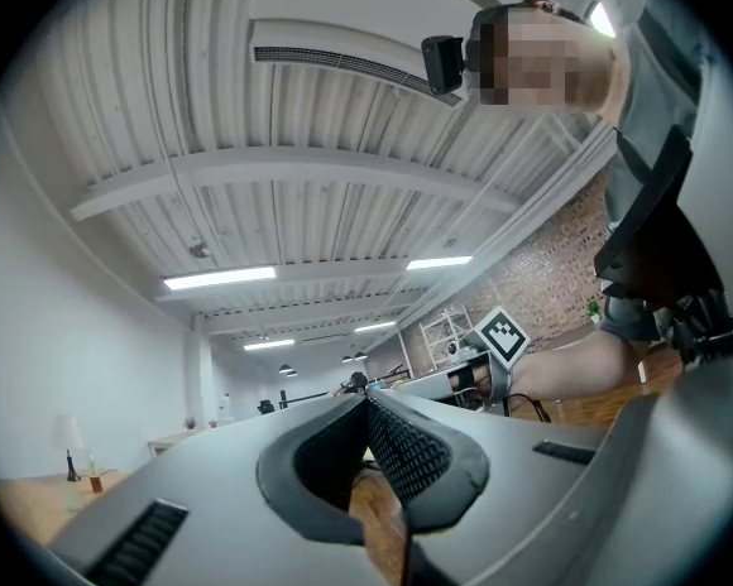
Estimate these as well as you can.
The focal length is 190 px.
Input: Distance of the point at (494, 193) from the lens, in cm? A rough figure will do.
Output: 201 cm
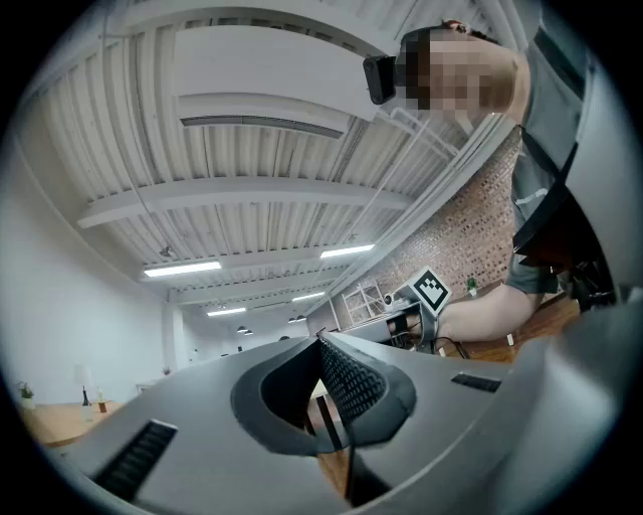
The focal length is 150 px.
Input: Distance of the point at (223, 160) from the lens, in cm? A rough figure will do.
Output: 129 cm
